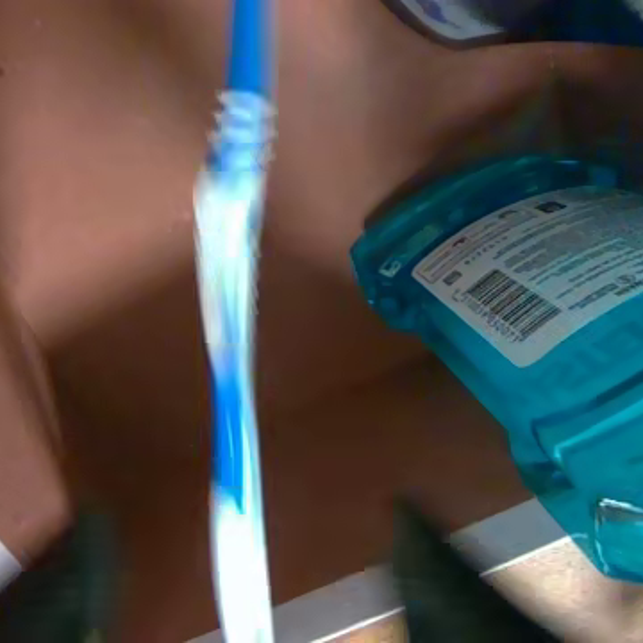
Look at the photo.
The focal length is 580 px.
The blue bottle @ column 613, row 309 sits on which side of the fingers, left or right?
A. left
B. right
B
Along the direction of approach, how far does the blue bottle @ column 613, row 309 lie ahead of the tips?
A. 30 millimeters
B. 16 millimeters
A
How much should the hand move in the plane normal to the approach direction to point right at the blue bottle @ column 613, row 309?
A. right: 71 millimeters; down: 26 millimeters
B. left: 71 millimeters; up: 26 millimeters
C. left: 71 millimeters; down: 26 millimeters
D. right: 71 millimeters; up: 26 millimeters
D
